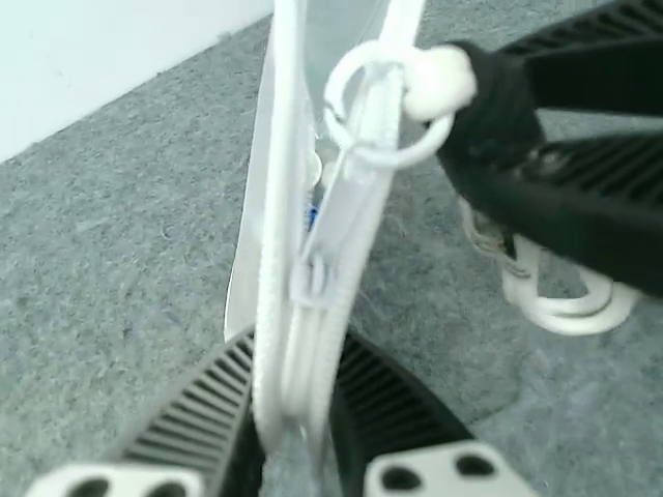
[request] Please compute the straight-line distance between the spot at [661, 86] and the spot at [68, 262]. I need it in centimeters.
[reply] 30.2 centimetres
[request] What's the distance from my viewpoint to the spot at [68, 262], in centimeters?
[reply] 28.8 centimetres
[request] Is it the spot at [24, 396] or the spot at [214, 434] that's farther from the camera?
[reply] The spot at [24, 396]
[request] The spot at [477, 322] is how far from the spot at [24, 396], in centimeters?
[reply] 24.4 centimetres
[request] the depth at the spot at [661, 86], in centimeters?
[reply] 11.1 centimetres
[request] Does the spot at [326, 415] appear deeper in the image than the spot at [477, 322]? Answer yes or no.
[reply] No
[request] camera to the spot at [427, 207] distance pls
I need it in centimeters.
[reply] 26.1 centimetres
